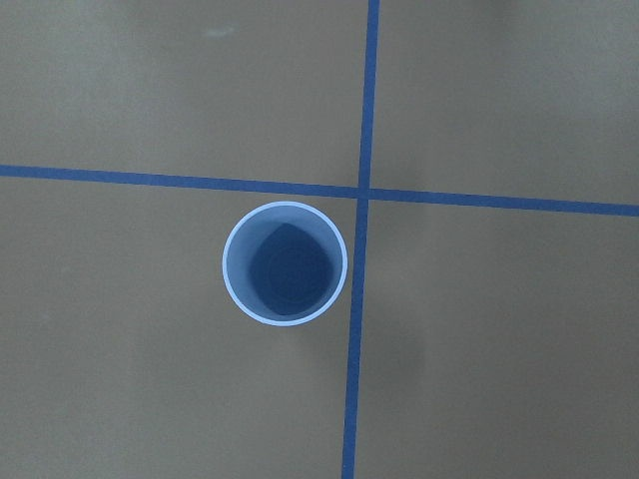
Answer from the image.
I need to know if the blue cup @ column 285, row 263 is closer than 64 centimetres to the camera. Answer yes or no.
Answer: yes
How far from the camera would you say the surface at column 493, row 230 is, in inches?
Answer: Looks like 15.7 inches.
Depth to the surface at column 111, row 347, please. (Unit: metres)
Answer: The camera is 0.391 metres from the surface at column 111, row 347.
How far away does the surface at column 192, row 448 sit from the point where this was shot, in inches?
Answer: Approximately 15.0 inches.
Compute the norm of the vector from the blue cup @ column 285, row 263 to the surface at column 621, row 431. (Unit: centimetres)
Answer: Around 30.9 centimetres.
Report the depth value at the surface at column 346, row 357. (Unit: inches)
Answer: About 15.3 inches.
